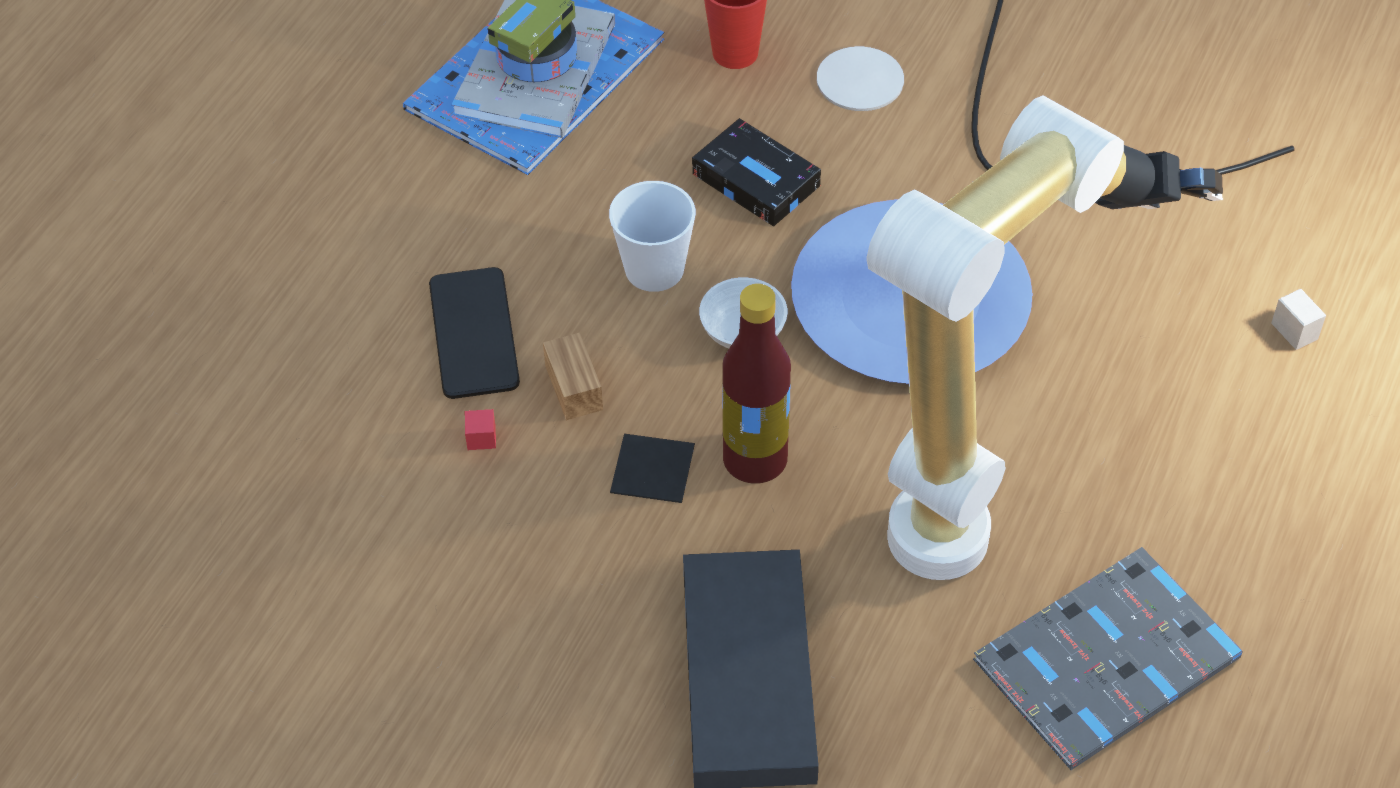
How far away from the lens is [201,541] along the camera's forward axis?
2.036m

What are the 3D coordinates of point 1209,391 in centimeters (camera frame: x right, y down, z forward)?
(48.0, -0.2, 212.8)

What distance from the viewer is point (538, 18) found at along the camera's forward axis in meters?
2.321

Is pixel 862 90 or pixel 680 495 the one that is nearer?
pixel 680 495

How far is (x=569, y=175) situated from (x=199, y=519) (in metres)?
0.530

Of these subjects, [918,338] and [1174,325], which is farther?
[1174,325]

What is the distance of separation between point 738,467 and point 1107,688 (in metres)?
0.386

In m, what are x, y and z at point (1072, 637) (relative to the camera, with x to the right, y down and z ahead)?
(0.322, 0.211, 1.954)

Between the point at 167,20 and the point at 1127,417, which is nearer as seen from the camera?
the point at 1127,417

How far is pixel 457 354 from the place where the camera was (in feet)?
7.065

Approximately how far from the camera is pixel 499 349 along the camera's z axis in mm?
2156

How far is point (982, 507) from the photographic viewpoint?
1.953 m

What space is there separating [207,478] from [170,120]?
0.468 meters

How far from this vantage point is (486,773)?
1892mm

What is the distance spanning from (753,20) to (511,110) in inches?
10.51

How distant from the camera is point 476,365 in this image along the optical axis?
2145mm

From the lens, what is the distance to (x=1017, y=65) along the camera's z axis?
7.850 ft
